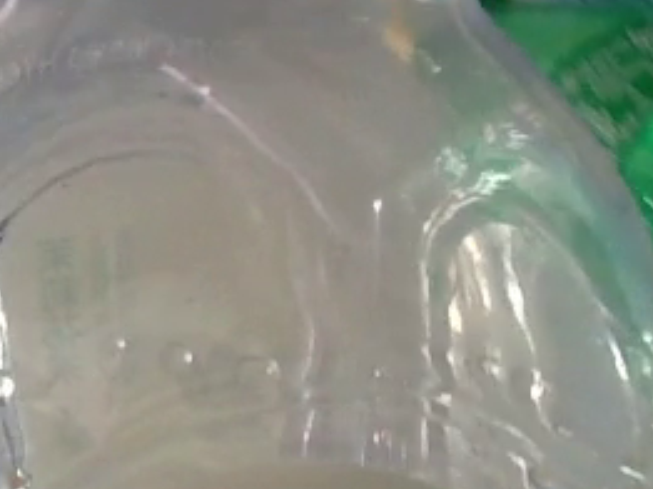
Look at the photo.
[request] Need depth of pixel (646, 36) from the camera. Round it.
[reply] Approx. 0.24 meters.
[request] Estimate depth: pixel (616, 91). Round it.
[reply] Approx. 0.23 meters.
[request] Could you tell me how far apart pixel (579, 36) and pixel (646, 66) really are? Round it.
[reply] Approx. 0.02 meters.
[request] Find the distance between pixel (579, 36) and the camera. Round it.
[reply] Approx. 0.24 meters.
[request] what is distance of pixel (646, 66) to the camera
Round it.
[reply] Approx. 0.23 meters.
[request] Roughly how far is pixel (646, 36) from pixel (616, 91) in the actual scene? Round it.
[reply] Approx. 0.02 meters.
